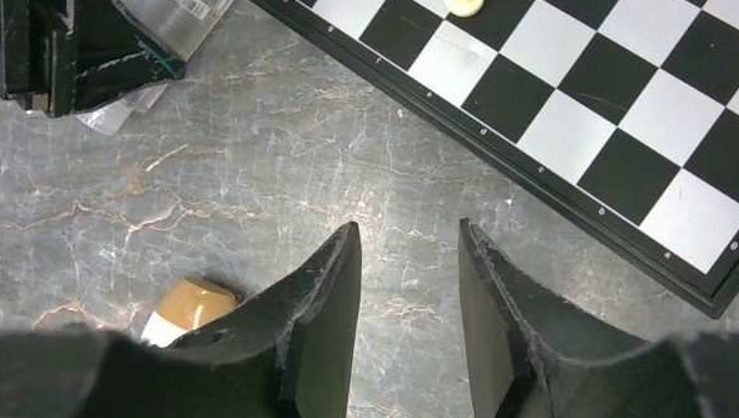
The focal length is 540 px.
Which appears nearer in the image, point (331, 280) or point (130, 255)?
point (331, 280)

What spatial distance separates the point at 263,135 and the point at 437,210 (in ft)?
0.387

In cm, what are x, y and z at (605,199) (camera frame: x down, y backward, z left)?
(-0.4, -25.4, -11.5)

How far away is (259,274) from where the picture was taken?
330mm

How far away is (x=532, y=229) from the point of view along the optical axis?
0.931 ft

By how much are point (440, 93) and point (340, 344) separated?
0.190 metres

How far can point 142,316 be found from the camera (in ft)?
1.159

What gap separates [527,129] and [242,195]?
6.90 inches

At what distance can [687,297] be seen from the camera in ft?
0.795

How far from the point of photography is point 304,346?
83mm

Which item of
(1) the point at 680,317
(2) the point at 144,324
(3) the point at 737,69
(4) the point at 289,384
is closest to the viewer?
(4) the point at 289,384

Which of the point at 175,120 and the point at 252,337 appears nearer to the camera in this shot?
the point at 252,337

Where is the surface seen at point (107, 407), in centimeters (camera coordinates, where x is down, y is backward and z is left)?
(1.3, -3.9, 1.8)

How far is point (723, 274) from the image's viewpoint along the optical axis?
0.237 meters

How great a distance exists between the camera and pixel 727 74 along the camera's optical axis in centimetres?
24.0

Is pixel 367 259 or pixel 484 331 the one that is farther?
pixel 367 259

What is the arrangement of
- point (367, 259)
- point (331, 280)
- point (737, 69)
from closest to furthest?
point (331, 280) < point (737, 69) < point (367, 259)

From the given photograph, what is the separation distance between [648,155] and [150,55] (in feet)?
0.885

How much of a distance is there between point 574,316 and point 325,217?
0.245m

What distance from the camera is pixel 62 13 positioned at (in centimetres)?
25.2

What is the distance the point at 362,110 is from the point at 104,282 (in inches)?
7.89

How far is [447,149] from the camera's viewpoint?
0.301 meters

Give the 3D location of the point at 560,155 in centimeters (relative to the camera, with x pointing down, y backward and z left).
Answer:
(-2.6, -26.2, -9.5)
